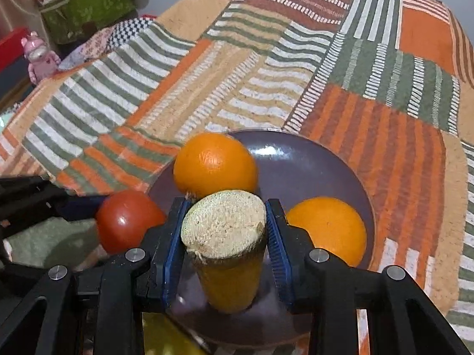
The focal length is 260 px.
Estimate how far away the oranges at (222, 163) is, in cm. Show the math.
Physical size ≈ 6.2 cm
Edges: (173, 168), (254, 160)
Size in the image = √((254 - 173)² + (168 - 160)²) = 81 px
Distance = focal length · physical size / size in the image = 260 · 6.2 / 81 = 19.9 cm
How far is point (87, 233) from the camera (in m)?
0.215
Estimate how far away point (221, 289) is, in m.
0.109
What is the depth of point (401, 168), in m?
0.218
